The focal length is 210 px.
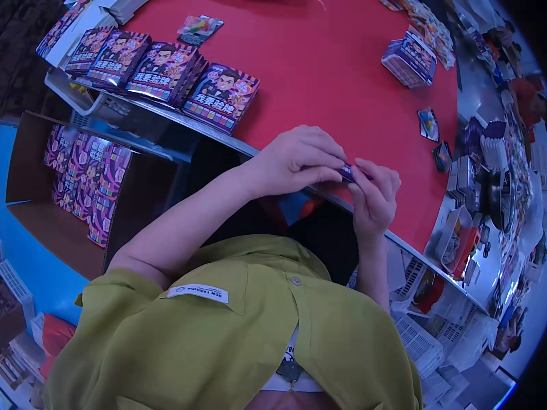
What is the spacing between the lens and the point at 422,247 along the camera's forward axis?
416 millimetres

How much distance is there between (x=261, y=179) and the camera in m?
0.239

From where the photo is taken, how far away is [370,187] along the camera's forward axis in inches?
9.81

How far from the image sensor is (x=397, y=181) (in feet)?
0.845

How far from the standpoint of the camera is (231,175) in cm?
26.2

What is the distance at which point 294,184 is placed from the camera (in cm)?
23.8

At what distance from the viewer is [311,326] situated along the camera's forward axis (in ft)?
0.599

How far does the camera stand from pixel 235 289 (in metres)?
0.183

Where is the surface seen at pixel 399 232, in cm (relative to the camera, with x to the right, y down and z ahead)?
(28.6, 6.0, 40.9)

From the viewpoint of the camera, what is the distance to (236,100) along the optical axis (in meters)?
0.282

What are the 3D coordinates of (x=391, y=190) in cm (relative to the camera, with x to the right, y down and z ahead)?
(15.8, -1.8, 25.0)

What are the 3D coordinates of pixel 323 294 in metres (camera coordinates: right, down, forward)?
(0.057, 0.098, 0.214)
